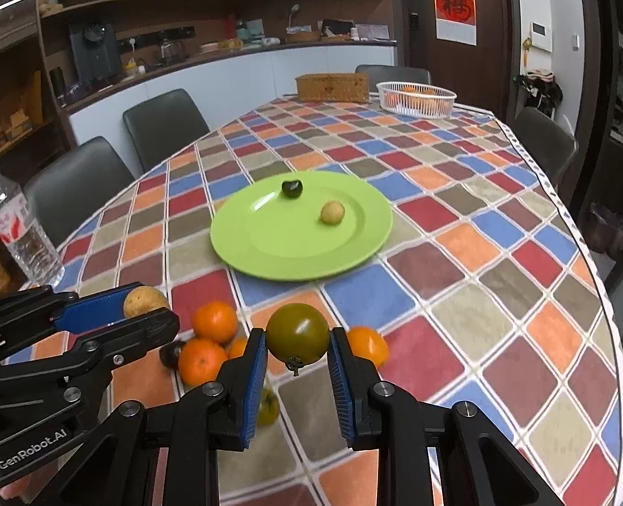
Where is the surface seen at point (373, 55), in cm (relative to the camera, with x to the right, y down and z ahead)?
(43.1, -132.9, 152.5)

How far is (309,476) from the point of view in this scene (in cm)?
14.5

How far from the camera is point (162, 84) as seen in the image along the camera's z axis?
0.982 metres

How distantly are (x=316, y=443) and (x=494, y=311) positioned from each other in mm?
202

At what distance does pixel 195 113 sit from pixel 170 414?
4.361 ft

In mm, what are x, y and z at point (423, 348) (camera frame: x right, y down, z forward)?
(94, 79, 212)

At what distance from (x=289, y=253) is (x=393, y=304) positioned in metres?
0.124

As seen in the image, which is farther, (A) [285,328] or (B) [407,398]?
(A) [285,328]

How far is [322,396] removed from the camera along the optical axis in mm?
191

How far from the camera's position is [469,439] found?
0.053m

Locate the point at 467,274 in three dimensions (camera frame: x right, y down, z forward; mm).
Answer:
(168, 22, 269)

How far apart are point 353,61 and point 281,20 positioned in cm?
76.8

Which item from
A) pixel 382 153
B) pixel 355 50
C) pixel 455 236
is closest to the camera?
pixel 455 236

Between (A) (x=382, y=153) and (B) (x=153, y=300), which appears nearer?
(B) (x=153, y=300)

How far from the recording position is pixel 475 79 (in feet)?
5.484

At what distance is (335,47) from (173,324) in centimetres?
205.3

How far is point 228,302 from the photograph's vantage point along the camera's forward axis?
26.5 centimetres

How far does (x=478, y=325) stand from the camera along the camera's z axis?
0.726ft

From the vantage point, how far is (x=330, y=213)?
32.7 centimetres

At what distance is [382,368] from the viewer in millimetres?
203

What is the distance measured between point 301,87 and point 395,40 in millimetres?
1323

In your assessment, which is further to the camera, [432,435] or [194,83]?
[194,83]

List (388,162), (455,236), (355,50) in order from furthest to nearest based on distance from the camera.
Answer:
(355,50) > (388,162) > (455,236)
